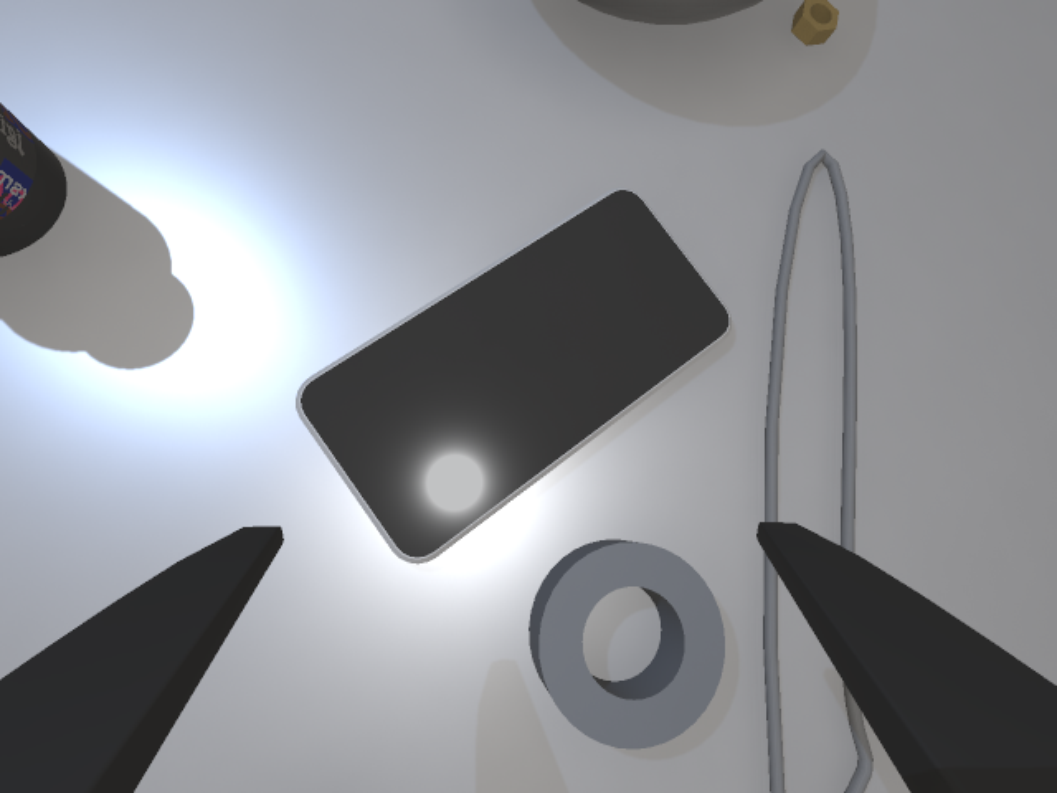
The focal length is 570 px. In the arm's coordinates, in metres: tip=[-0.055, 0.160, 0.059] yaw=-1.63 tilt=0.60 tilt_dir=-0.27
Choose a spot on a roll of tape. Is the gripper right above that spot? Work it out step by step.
Roll of tape: pixel (673, 666)
Going straight down, the gripper lands at: (483, 522)
Offset right in the image ≈ 0.058 m
Offset up in the image ≈ -0.044 m
Image right, in the arm's axes = (cos(yaw), sin(yaw)) = (cos(-1.63), sin(-1.63)) = (-0.059, -0.998)
Image up, in the arm's axes = (-sin(yaw), cos(yaw)) = (0.998, -0.059)
Move = offset right · image right + offset up · image up = 0.058 · (-0.059, -0.998) + (-0.044) · (0.998, -0.059) = (-0.047, -0.055) m
Goal = tip + move = (-0.055, 0.160) + (-0.047, -0.055) = (-0.102, 0.105) m
Length of the move = √((-0.047)² + (-0.055)²) = 0.072 m
Lined up (within 0.02 m)? 0.072 ≥ 0.02, so no
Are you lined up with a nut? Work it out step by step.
Nut: pixel (815, 22)
Going straight down, the gripper lands at: (483, 522)
Offset right in the image ≈ 0.139 m
Offset up in the image ≈ 0.208 m
Image right, in the arm's axes = (cos(yaw), sin(yaw)) = (cos(-1.63), sin(-1.63)) = (-0.059, -0.998)
Image up, in the arm's axes = (-sin(yaw), cos(yaw)) = (0.998, -0.059)
Move = offset right · image right + offset up · image up = 0.139 · (-0.059, -0.998) + 0.208 · (0.998, -0.059) = (0.199, -0.151) m
Goal = tip + move = (-0.055, 0.160) + (0.199, -0.151) = (0.144, 0.009) m
Length of the move = √(0.199² + (-0.151)²) = 0.250 m
Lined up (within 0.02 m)? 0.250 ≥ 0.02, so no
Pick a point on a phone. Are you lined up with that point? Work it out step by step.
Phone: pixel (511, 372)
Going straight down, the gripper lands at: (483, 522)
Offset right in the image ≈ 0.008 m
Offset up in the image ≈ 0.050 m
Image right, in the arm's axes = (cos(yaw), sin(yaw)) = (cos(-1.63), sin(-1.63)) = (-0.059, -0.998)
Image up, in the arm's axes = (-sin(yaw), cos(yaw)) = (0.998, -0.059)
Move = offset right · image right + offset up · image up = 0.008 · (-0.059, -0.998) + 0.050 · (0.998, -0.059) = (0.049, -0.011) m
Goal = tip + move = (-0.055, 0.160) + (0.049, -0.011) = (-0.006, 0.149) m
Length of the move = √(0.049² + (-0.011)²) = 0.050 m
Lined up (within 0.02 m)? 0.050 ≥ 0.02, so no
